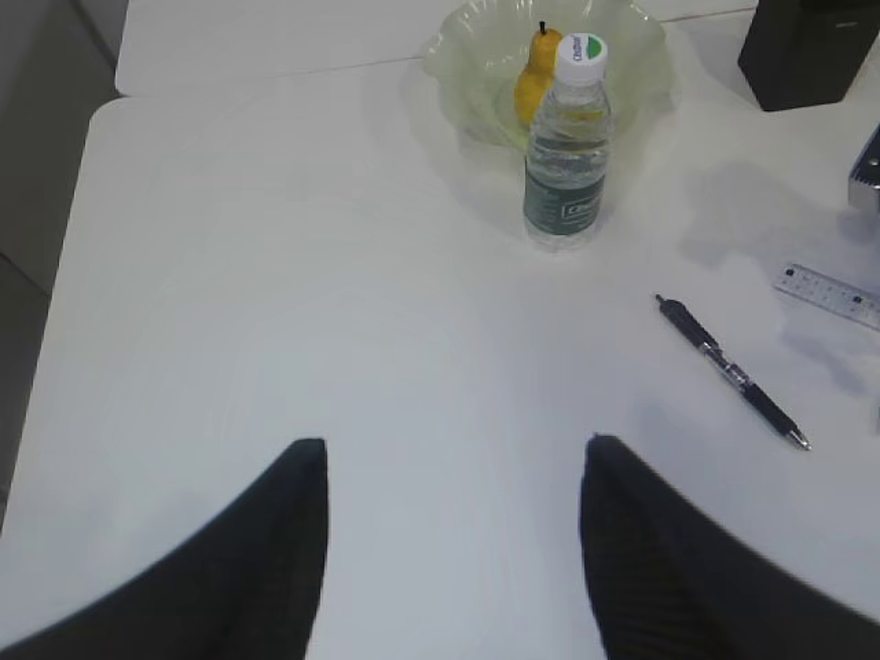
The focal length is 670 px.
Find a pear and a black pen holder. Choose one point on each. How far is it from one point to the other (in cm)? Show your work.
Pear: at (536, 74), depth ~ 58.1 cm
Black pen holder: at (810, 54), depth ~ 56.5 cm
Gap across the image ~ 22.4 cm
Depth gap = 58.1 - 56.5 = 1.6 cm
Straight-line distance = sqrt(gap across the image**2 + depth gap**2) = sqrt(22.4**2 + 1.6**2) = 22.5 cm
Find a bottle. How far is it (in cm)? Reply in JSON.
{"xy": [567, 136], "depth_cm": 45.4}
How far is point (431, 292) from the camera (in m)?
0.55
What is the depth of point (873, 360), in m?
0.48
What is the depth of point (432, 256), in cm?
56.3
